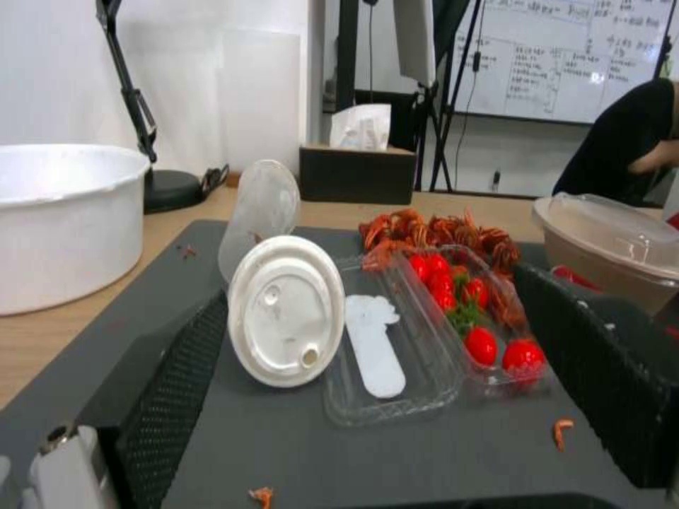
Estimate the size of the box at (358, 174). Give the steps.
Actual span ~ 22.3 cm
Opposite edges: (300, 172), (413, 176)
Apparent span = sqrt((413 - 300)**2 + (176 - 172)**2) = 113 px
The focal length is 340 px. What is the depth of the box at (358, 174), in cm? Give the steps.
Distance from the camera = focal length * actual span / apparent span = 340 * 22.3 / 113 = 67.1 cm
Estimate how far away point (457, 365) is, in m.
0.28
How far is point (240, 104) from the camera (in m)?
0.69
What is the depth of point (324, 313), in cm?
26.6
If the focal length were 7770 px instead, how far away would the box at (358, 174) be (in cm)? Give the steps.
Distance from the camera = focal length * actual span / apparent span = 7770 * 22.3 / 113 = 1533.4 cm
